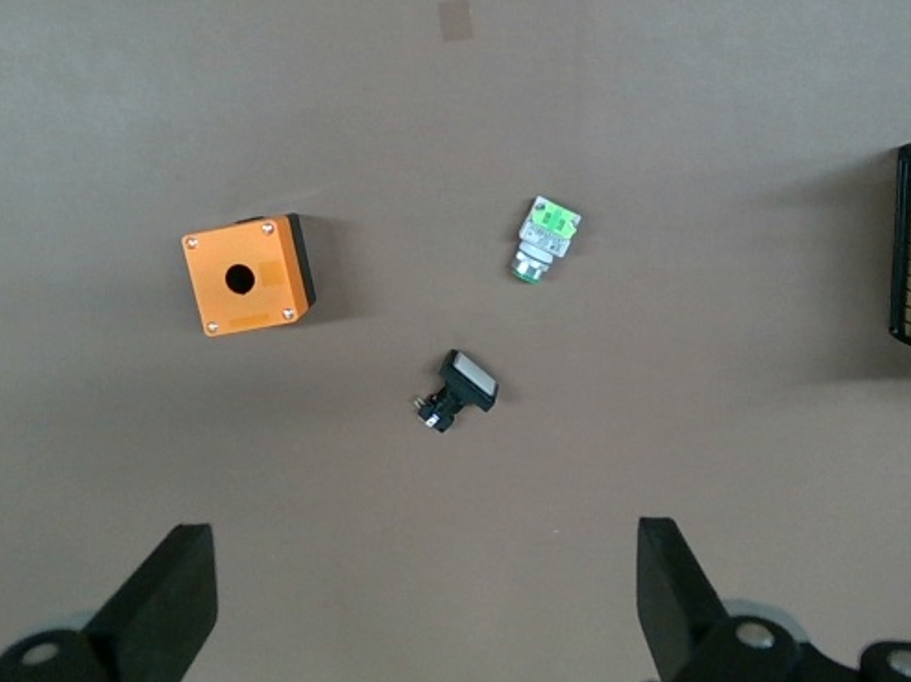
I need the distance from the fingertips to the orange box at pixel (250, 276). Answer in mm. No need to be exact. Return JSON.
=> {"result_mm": 401}
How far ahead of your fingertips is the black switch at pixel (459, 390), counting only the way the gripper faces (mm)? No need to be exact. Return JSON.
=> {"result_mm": 403}
